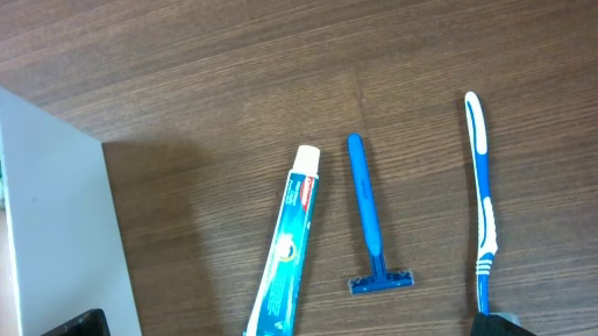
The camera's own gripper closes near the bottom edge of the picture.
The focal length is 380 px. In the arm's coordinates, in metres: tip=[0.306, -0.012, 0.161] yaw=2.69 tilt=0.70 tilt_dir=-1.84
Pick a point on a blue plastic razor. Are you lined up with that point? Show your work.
Blue plastic razor: pixel (384, 280)
Spot straight below the gripper: (336, 306)
Error right in the picture ~ 0.032 m
Error up in the picture ~ 0.017 m
Picture right, in the arm's axes = (cos(yaw), sin(yaw)) = (cos(2.69), sin(2.69)) = (-0.900, 0.436)
Picture up, in the arm's axes = (-sin(yaw), cos(yaw)) = (-0.436, -0.900)
Move = error right * picture right + error up * picture up = 0.032 * (-0.900, 0.436) + 0.017 * (-0.436, -0.900) = (-0.036, -0.001) m
Target = tip + move = (0.306, -0.012) + (-0.036, -0.001) = (0.270, -0.013) m
Length of the move = sqrt((-0.036)**2 + (-0.001)**2) = 0.036 m
Lined up (within 0.02 m)? 0.036 >= 0.02, so no
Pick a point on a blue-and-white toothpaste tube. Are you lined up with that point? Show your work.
Blue-and-white toothpaste tube: pixel (268, 334)
Spot straight below the gripper: (336, 306)
Error right in the picture ~ -0.046 m
Error up in the picture ~ -0.019 m
Picture right, in the arm's axes = (cos(yaw), sin(yaw)) = (cos(2.69), sin(2.69)) = (-0.900, 0.436)
Picture up, in the arm's axes = (-sin(yaw), cos(yaw)) = (-0.436, -0.900)
Move = error right * picture right + error up * picture up = -0.046 * (-0.900, 0.436) + (-0.019) * (-0.436, -0.900) = (0.050, -0.003) m
Target = tip + move = (0.306, -0.012) + (0.050, -0.003) = (0.356, -0.015) m
Length of the move = sqrt(0.050**2 + (-0.003)**2) = 0.050 m
Lined up (within 0.02 m)? 0.050 >= 0.02, so no
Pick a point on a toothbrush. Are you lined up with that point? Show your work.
Toothbrush: pixel (474, 113)
Spot straight below the gripper: (336, 306)
Error right in the picture ~ 0.100 m
Error up in the picture ~ 0.133 m
Picture right, in the arm's axes = (cos(yaw), sin(yaw)) = (cos(2.69), sin(2.69)) = (-0.900, 0.436)
Picture up, in the arm's axes = (-sin(yaw), cos(yaw)) = (-0.436, -0.900)
Move = error right * picture right + error up * picture up = 0.100 * (-0.900, 0.436) + 0.133 * (-0.436, -0.900) = (-0.148, -0.076) m
Target = tip + move = (0.306, -0.012) + (-0.148, -0.076) = (0.158, -0.088) m
Length of the move = sqrt((-0.148)**2 + (-0.076)**2) = 0.166 m
Lined up (within 0.02 m)? 0.166 >= 0.02, so no
